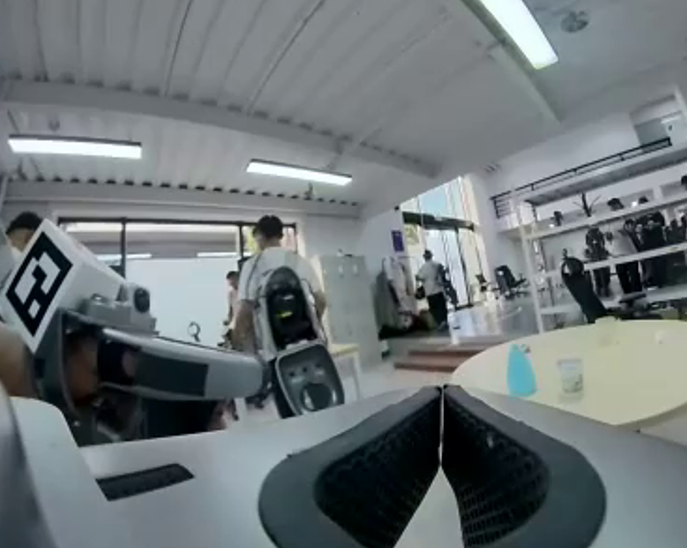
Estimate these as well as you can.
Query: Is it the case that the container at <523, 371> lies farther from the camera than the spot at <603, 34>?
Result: Nope
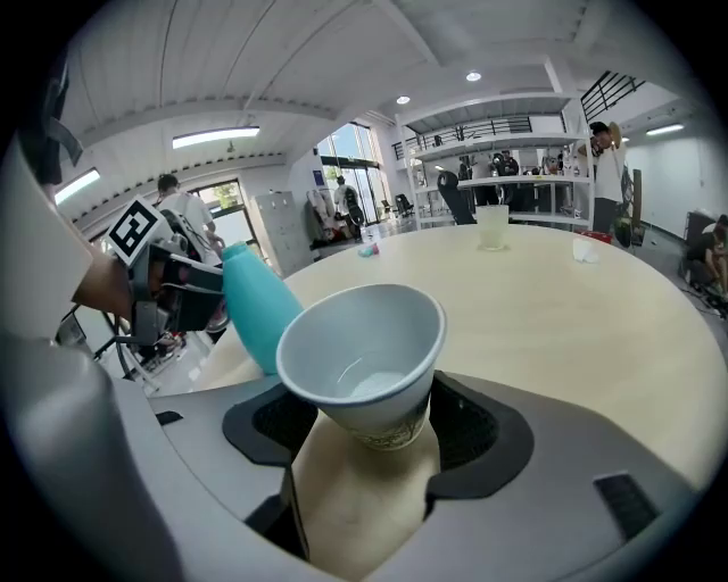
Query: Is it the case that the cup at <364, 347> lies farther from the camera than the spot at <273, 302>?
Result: Nope
